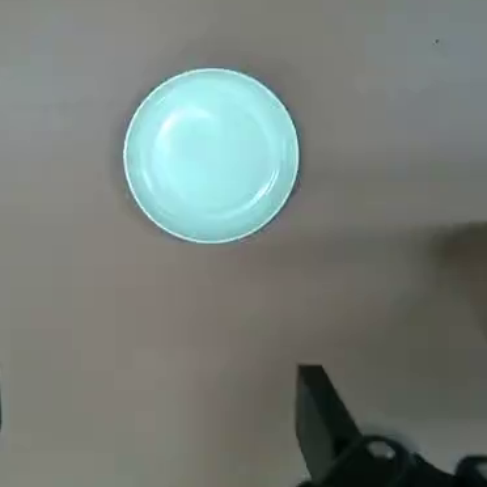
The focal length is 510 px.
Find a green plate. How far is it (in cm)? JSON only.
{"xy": [211, 138], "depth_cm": 59.4}
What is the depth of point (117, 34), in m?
0.589
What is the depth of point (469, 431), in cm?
64.7
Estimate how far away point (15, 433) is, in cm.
67.5
